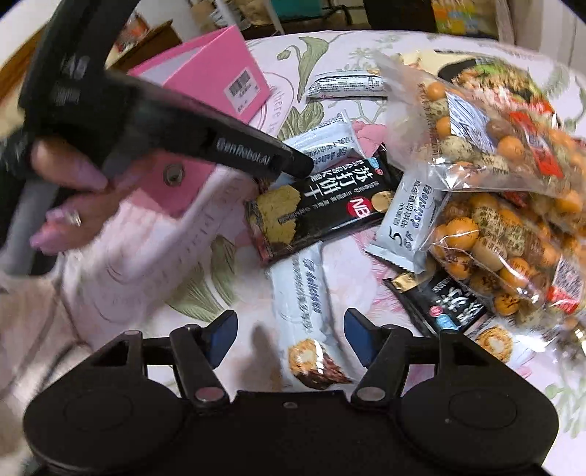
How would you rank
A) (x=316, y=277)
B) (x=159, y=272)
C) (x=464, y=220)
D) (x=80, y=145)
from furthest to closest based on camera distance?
(x=159, y=272)
(x=316, y=277)
(x=464, y=220)
(x=80, y=145)

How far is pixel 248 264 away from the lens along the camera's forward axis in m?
0.208

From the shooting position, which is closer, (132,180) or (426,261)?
(132,180)

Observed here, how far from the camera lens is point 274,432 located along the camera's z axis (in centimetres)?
4.6

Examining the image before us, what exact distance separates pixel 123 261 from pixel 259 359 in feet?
0.687

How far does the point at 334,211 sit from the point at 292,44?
406 mm

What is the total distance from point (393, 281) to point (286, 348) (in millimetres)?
79

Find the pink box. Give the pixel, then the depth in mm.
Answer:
(220, 76), 233 mm

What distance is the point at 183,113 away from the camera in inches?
3.46

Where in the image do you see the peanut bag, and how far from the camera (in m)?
(494, 175), 0.098 m

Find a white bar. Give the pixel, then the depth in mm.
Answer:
[307, 314], 166 mm

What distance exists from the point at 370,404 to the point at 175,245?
24.3cm

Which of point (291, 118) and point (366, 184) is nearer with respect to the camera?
point (366, 184)

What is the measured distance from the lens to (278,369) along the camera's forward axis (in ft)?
0.558

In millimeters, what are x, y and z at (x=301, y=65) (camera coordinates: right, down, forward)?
(19, -272, 325)

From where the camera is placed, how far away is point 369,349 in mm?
102

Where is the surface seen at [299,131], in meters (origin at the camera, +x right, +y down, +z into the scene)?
(0.010, -0.120, 0.250)

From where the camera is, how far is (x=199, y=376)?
64 millimetres

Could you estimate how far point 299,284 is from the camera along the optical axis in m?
0.175

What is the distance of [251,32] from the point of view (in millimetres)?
1263
